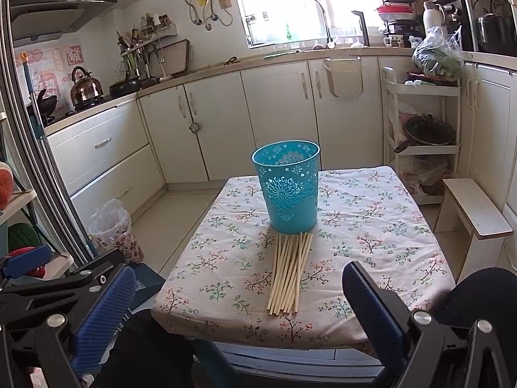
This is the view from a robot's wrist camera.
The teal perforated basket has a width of 10.8 cm.
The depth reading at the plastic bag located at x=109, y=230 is 103.0 cm.
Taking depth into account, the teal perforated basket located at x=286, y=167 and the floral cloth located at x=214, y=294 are 24.7 cm apart.
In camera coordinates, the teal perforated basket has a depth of 42.9 cm.
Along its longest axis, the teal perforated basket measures 19.6 cm.
